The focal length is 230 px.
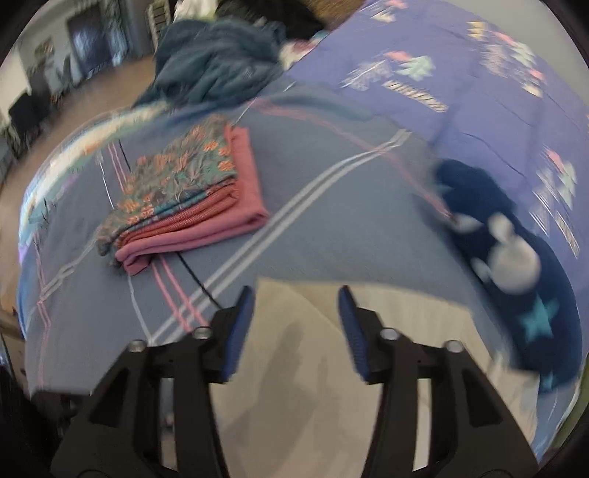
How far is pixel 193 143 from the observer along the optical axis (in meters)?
0.270

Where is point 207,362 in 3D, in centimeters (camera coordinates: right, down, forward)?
(-3.0, 4.4, 6.4)

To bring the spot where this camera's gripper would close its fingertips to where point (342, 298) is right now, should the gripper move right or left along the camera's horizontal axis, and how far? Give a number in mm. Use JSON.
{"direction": "right", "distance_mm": 23}

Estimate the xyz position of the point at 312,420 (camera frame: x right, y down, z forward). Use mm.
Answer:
(13, 141, 127)

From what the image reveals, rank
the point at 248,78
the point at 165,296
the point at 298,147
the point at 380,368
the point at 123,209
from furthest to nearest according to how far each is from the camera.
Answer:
the point at 248,78, the point at 298,147, the point at 123,209, the point at 165,296, the point at 380,368

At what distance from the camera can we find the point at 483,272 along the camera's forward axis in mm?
195

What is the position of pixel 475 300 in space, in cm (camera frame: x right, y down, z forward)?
(20.5, 7.7, 18.9)

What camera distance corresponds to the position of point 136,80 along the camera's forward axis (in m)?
1.841

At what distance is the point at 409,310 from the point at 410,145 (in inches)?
13.01

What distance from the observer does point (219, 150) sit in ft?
0.747

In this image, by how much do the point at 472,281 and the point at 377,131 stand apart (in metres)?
0.312

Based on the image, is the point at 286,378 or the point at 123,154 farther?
the point at 123,154

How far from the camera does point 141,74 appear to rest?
1.954 meters

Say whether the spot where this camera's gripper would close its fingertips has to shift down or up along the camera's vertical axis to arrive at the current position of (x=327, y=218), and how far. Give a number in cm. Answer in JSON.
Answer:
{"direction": "up", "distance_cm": 5.1}

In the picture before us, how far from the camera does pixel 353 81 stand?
0.487 meters

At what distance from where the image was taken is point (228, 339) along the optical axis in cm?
7.6

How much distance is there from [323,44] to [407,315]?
836 mm

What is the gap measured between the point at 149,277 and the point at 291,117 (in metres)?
0.355

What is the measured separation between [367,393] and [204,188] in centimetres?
23.8

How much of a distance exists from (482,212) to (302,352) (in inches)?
9.43

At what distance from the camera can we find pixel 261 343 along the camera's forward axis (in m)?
0.152

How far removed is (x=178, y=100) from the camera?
0.511 meters

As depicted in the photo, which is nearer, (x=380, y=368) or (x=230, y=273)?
(x=380, y=368)

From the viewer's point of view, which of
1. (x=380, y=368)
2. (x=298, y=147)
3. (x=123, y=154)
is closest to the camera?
(x=380, y=368)

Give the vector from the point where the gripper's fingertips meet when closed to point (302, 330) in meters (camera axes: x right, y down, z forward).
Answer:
(0.005, 0.037, 0.030)

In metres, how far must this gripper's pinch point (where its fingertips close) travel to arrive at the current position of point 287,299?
0.042
